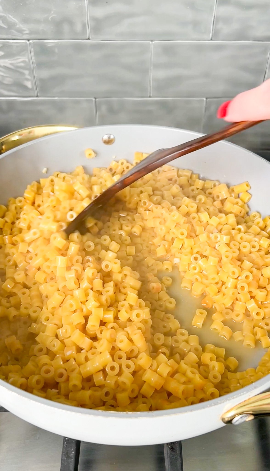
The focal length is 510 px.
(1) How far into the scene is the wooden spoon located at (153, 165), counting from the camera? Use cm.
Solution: about 52.4 cm
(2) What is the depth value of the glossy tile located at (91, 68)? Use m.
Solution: about 0.601 m
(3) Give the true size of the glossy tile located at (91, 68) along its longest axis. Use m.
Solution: about 0.136 m
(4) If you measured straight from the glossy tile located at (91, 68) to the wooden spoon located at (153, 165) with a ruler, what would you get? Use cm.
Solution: about 16.3 cm
